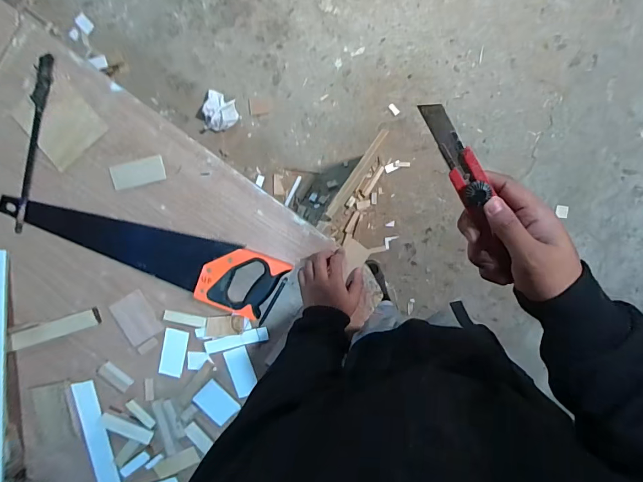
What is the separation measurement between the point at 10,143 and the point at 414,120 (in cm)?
114.7

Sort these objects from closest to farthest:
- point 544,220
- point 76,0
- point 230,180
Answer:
point 544,220 < point 230,180 < point 76,0

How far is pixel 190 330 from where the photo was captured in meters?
0.74

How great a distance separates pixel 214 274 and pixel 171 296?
0.10m

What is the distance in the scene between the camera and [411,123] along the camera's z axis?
1.41m

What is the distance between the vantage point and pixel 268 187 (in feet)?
4.78

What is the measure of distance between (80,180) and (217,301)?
1.104 feet

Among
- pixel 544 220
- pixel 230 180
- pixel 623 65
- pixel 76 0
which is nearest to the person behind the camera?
pixel 544 220

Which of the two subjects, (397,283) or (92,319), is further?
(397,283)

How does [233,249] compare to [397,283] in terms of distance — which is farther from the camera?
[397,283]

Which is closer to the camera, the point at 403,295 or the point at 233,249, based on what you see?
the point at 233,249

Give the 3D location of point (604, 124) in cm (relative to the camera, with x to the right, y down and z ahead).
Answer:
(101.3, -41.7, 134.6)

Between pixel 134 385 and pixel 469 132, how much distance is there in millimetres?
1290

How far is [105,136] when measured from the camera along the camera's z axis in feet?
2.43

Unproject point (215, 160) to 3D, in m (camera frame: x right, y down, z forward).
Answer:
(-0.191, -0.145, 0.722)

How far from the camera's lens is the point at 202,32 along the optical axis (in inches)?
57.37

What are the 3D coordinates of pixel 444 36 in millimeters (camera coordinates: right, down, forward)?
(443, -731, 1385)

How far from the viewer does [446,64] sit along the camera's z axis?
4.562ft

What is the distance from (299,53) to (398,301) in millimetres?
979

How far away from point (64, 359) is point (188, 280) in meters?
0.31

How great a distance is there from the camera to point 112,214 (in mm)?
738

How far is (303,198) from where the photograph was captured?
1.46 m

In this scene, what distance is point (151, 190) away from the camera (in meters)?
0.73
